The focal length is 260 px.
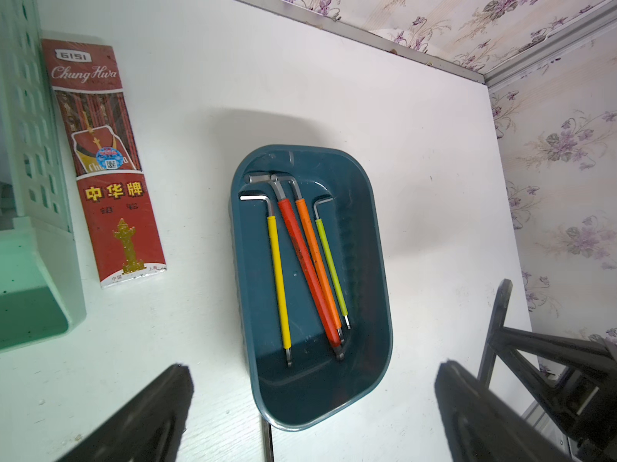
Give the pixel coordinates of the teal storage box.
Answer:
(250,260)

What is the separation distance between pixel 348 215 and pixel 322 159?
3.15 inches

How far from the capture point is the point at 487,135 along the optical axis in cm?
60.7

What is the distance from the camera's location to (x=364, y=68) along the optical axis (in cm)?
42.0

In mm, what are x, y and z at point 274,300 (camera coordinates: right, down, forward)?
(-38, 75, 298)

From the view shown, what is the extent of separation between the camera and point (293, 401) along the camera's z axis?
261 mm

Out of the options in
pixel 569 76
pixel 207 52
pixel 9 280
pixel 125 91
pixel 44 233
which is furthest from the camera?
pixel 569 76

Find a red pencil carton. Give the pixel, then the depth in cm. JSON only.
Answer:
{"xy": [110, 172], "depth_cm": 22.4}

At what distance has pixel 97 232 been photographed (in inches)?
8.53

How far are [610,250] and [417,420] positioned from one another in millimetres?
559

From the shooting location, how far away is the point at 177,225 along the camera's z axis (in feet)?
0.856

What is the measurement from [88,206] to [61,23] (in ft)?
0.523

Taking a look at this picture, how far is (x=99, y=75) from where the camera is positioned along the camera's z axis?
0.748 feet

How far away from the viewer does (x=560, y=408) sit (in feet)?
0.701

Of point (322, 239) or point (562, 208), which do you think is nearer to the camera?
point (322, 239)

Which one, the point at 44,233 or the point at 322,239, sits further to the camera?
the point at 322,239

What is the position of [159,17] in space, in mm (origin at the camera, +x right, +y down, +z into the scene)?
(-156, -211, 274)

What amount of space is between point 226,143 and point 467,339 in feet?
1.693

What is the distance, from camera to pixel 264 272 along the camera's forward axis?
0.970ft
